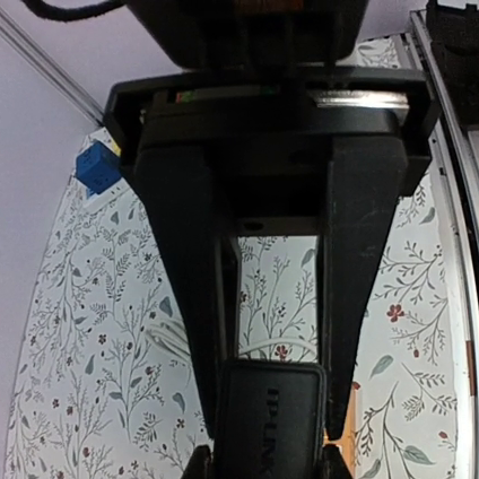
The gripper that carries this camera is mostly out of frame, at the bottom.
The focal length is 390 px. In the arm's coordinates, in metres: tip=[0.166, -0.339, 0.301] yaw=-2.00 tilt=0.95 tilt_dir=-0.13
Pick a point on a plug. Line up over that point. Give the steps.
Plug: at (270, 434)
Where the gripper would land: (265, 465)
Offset right in the picture ~ 0.005 m
Offset up in the picture ~ 0.008 m
Picture right, in the arm's axes = (cos(yaw), sin(yaw)) = (cos(-2.00), sin(-2.00)) = (-0.416, -0.909)
Picture up, in the arm's axes = (-sin(yaw), cos(yaw)) = (0.909, -0.416)
Move = offset right * picture right + offset up * picture up = 0.005 * (-0.416, -0.909) + 0.008 * (0.909, -0.416) = (0.005, -0.008) m
New position = tip + move = (0.166, -0.339) + (0.005, -0.008) = (0.171, -0.347) m
Distance to move = sqrt(0.005**2 + (-0.008)**2) = 0.009 m
Lined up before moving (within 0.02 m)? 0.009 < 0.02, so yes
